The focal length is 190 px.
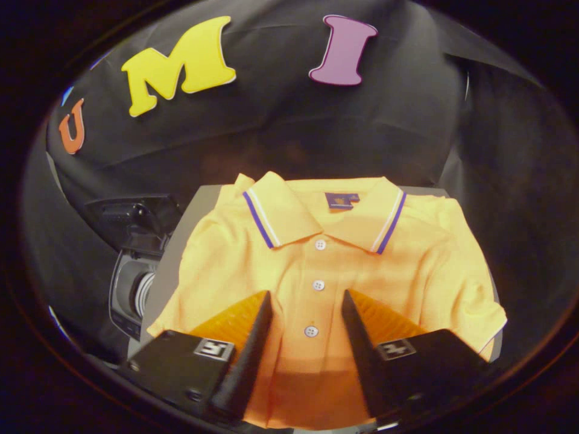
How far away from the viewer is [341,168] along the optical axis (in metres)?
0.620

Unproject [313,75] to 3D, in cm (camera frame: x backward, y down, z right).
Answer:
(-34.7, -40.2, 4.4)

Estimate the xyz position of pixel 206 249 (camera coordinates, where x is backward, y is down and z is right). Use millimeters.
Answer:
(-161, 33, -75)

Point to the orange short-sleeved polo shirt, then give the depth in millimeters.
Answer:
(329, 265), 147 millimeters

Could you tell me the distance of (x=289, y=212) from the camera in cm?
17.5

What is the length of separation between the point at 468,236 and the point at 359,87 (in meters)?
0.467

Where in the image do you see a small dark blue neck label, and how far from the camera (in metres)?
(342,200), 0.201 metres

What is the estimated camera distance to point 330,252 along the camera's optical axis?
15.4 centimetres

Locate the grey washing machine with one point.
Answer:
(127, 289)

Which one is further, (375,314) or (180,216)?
(180,216)

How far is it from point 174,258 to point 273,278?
120 millimetres

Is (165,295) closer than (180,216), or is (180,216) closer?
(165,295)

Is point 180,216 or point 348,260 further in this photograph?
point 180,216

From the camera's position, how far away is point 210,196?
252 millimetres

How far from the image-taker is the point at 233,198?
224 millimetres

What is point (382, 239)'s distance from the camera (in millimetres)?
151

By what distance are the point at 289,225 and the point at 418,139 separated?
50.6 centimetres

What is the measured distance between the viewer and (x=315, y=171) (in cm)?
63.8

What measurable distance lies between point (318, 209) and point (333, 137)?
428 mm

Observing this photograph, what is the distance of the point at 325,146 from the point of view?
54.8 cm
